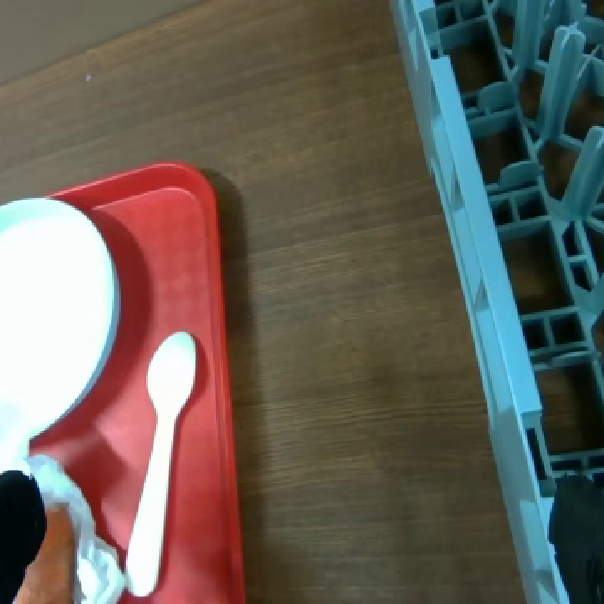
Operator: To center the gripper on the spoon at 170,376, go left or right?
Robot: Left.
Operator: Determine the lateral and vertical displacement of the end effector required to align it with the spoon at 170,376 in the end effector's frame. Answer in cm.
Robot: 7.9 centimeters to the left; 11.6 centimeters down.
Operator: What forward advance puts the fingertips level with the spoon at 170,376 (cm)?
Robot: 22.1 centimeters.
